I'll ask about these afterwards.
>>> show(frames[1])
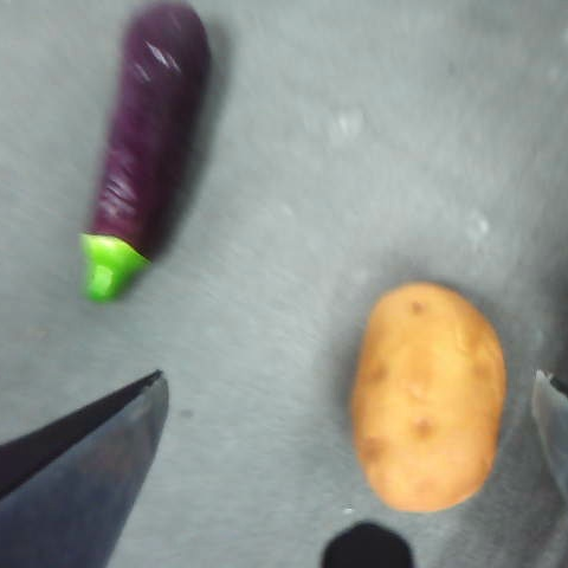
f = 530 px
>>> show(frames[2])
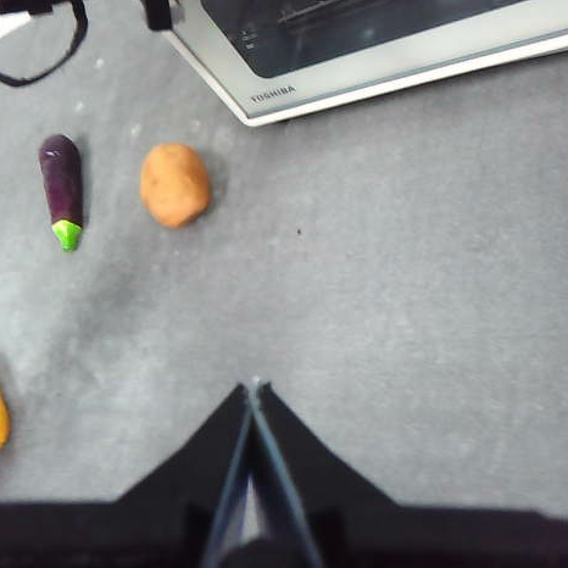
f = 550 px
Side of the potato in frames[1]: right.
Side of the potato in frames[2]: left.
